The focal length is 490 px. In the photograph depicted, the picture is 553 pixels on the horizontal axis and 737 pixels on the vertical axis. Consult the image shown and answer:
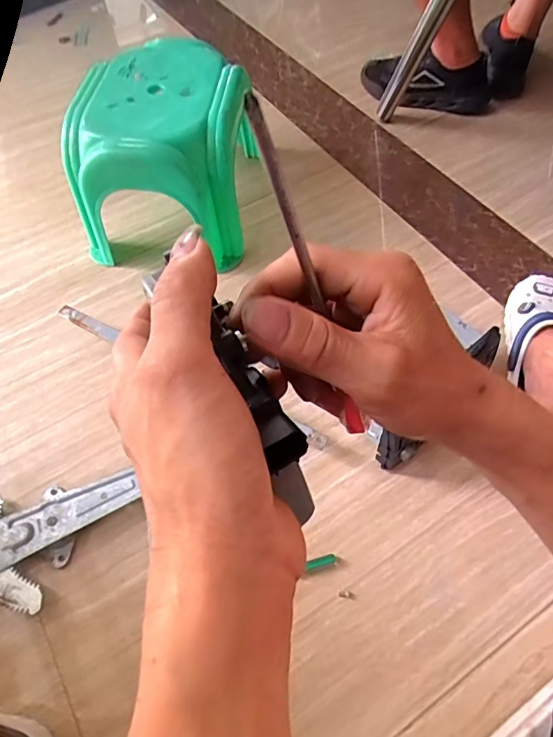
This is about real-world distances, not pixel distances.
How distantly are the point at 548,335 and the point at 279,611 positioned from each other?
0.612 meters

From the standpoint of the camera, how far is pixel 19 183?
0.928m

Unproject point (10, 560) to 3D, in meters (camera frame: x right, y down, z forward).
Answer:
(-0.327, 0.237, 0.603)

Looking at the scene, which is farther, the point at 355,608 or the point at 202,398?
the point at 355,608

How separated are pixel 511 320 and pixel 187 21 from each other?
102.9 cm

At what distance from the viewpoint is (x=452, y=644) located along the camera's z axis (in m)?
0.567

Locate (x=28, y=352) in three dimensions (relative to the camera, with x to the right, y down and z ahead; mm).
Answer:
(-394, -26, 778)

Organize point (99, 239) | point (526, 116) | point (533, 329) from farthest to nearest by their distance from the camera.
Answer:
point (526, 116) → point (99, 239) → point (533, 329)

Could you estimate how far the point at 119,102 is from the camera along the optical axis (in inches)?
28.60

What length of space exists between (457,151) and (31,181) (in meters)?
0.832

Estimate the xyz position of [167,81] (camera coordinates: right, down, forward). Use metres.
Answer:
(-0.163, -0.432, 0.736)

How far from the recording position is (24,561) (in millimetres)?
607

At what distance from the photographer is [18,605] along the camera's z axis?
1.901ft

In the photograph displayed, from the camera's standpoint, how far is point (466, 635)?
57.1 centimetres

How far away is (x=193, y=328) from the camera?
0.175m

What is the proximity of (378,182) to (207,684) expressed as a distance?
3.185 feet

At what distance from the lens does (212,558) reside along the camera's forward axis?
15.2cm

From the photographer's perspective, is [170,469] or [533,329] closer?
[170,469]

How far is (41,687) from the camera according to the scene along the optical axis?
0.550m

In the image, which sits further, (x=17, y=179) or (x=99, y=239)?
(x=17, y=179)

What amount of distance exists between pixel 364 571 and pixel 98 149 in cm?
68.0

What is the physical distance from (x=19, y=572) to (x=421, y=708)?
19.44 inches

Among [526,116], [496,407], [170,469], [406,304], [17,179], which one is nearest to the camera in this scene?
[170,469]
